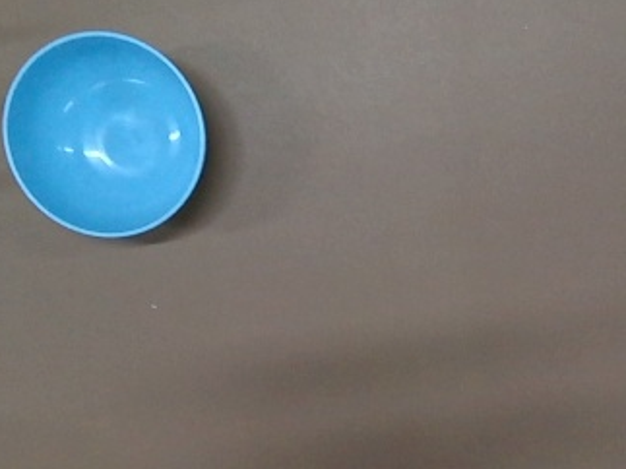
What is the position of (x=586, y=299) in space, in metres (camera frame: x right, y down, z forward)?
(0.208, 0.049, 0.550)

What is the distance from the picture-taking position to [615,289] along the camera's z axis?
0.547 m

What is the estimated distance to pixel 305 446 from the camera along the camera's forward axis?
0.586m

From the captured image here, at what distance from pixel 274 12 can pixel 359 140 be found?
10.8 cm

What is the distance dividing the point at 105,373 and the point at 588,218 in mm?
389

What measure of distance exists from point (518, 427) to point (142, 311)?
11.99 inches

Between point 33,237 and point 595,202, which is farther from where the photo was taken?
point 33,237

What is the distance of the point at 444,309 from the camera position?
56.4 cm

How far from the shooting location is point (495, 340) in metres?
0.561

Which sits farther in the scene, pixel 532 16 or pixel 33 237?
pixel 33 237

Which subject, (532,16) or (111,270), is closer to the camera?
(532,16)

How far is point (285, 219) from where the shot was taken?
1.884 feet

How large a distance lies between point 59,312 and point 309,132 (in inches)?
9.32

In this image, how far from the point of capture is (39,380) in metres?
0.608

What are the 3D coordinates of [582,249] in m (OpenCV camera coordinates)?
(0.203, 0.010, 0.548)

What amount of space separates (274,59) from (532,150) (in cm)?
19.9

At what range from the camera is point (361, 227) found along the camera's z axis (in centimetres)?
56.7

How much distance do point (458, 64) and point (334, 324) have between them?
21.3 centimetres

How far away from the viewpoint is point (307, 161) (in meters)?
0.569

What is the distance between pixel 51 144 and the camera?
564 mm

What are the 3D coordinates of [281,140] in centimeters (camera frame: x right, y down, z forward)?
(-2.1, -6.8, 57.0)
